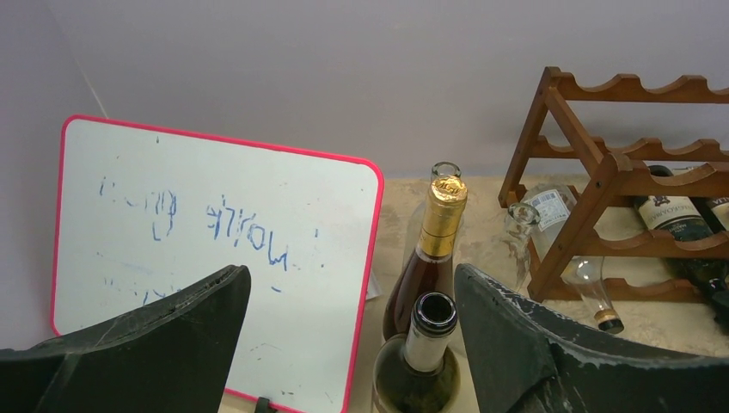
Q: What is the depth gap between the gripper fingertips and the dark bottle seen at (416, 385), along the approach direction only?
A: Roughly 0.010 m.
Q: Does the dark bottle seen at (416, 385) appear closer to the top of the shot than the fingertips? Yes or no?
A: No.
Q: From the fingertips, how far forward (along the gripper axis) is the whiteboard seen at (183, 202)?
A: Roughly 0.217 m.
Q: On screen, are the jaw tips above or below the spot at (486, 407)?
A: Above.
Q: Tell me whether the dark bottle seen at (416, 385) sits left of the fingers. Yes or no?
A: No.
